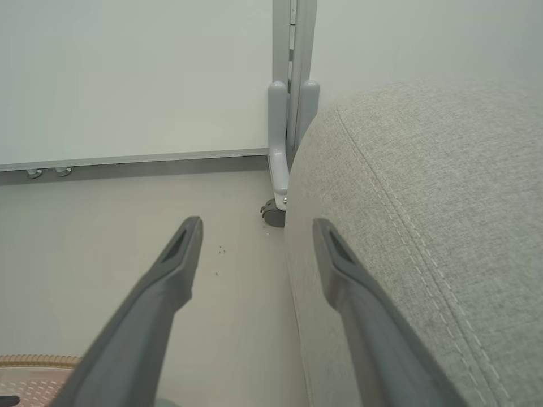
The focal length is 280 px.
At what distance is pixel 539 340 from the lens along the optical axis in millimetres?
113

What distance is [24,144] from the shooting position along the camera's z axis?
0.594m

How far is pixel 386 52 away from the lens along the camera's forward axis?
55.4cm

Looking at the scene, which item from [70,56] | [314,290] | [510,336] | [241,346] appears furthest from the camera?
[70,56]

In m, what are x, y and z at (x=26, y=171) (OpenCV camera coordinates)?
(-0.712, -0.093, 0.728)

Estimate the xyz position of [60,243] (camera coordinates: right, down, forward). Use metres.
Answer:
(-0.453, 0.088, 0.549)

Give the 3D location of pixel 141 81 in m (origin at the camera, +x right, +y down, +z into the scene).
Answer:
(-0.265, -0.250, 0.538)

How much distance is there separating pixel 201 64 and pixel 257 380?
557 mm

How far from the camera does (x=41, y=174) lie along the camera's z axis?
715 millimetres

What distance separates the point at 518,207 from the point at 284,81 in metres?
0.501

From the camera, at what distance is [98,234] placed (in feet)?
1.865

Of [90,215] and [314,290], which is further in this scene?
[90,215]

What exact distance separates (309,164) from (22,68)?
61.1cm

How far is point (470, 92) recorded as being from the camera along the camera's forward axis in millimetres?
245

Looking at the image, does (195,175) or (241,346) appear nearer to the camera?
(241,346)

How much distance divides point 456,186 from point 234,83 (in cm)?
49.6

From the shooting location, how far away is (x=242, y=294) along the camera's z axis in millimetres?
478

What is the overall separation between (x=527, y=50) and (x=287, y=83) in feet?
1.589

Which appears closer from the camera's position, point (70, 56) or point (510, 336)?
point (510, 336)

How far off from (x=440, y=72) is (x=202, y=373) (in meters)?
0.709

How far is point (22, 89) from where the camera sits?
0.514 m

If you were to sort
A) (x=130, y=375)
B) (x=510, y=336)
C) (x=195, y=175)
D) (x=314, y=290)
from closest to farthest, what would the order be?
(x=130, y=375), (x=510, y=336), (x=314, y=290), (x=195, y=175)

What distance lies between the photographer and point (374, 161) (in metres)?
0.215
